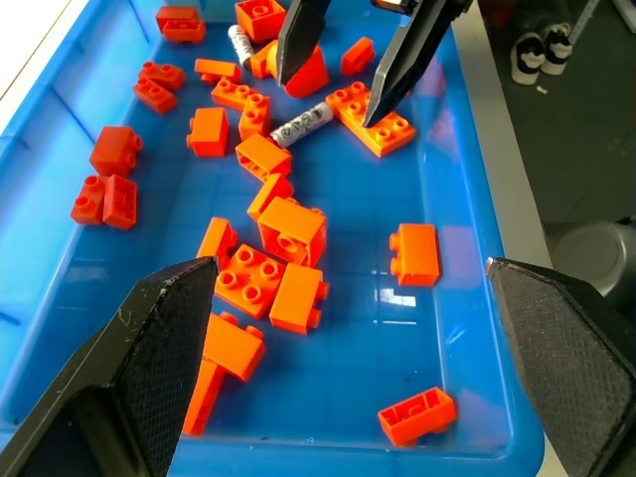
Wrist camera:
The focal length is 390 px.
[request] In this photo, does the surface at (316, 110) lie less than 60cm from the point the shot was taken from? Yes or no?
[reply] yes
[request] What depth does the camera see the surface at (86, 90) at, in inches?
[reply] 9.2in
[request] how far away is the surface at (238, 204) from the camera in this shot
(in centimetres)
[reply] 23.6cm
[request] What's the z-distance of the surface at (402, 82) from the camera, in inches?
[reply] 8.0in
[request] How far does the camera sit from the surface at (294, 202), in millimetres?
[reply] 205mm
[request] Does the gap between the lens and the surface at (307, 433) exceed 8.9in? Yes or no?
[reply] no
